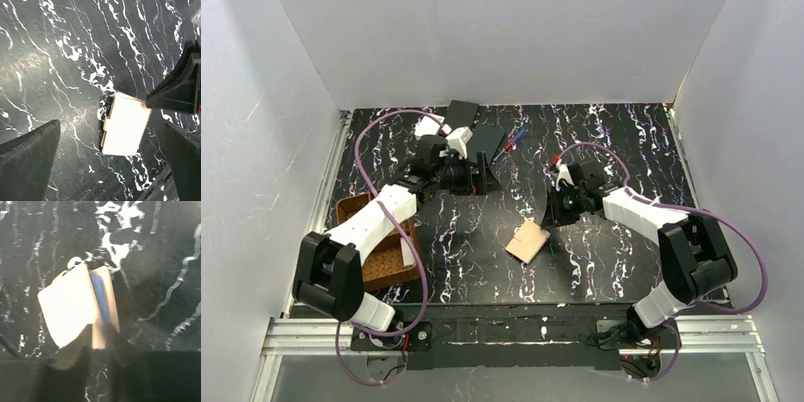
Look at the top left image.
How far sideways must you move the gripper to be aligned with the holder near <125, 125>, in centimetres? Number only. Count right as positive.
2.4
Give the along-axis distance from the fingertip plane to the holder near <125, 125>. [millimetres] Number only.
94
